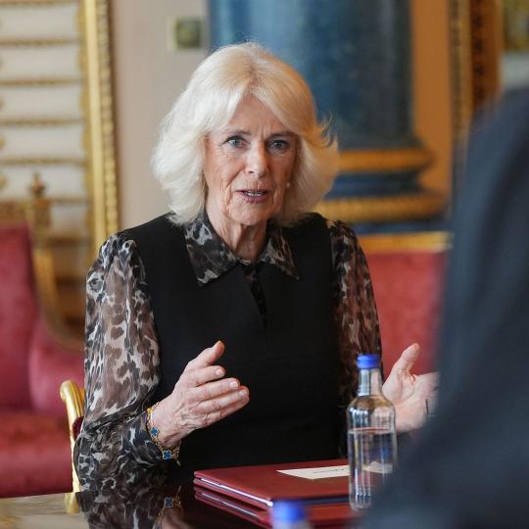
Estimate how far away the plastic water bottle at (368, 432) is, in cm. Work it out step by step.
Edges: (360, 354), (365, 509)
Real size ≈ 19.2 cm
Size in pixels = √((365 − 360)² + (509 − 354)²) = 155 px
Focal length ≈ 2730 px
Depth = focal length × real size / size in pixels = 2730 × 19.2 / 155 = 338.2 cm
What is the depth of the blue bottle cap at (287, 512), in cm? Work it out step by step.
Edges: (270, 514), (307, 514)
Real size ≈ 2.3 cm
Size in pixels = 307 − 270 = 37 px
Depth = focal length × real size / size in pixels = 2730 × 2.3 / 37 = 169.7 cm
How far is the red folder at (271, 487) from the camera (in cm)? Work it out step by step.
Edges: (193, 483), (348, 471)
Real size ≈ 19.8 cm
Size in pixels = √((348 − 193)² + (483 − 471)²) = 155 px
Depth = focal length × real size / size in pixels = 2730 × 19.8 / 155 = 348.7 cm
